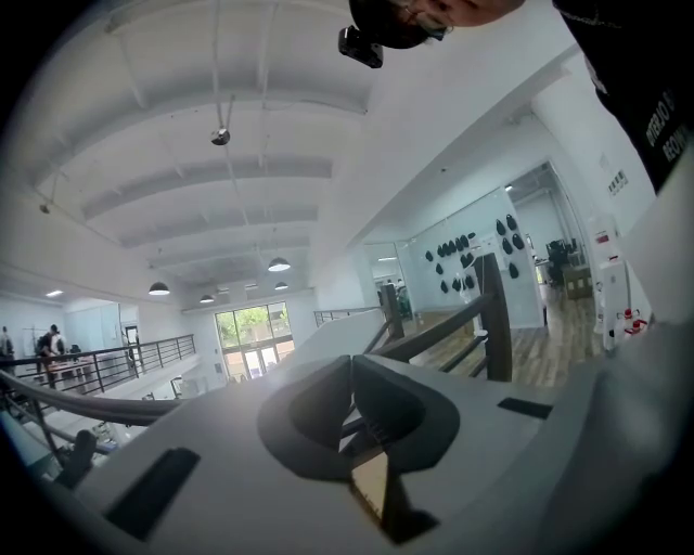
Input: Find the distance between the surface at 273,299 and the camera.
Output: Around 5754 mm.
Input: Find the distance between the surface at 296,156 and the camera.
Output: Around 2394 mm.
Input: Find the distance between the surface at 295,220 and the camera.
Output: Around 3917 mm.
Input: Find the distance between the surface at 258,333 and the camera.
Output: Around 5658 mm.
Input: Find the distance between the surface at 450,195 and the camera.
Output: Around 2541 mm.
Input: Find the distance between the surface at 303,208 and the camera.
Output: Around 3978 mm.
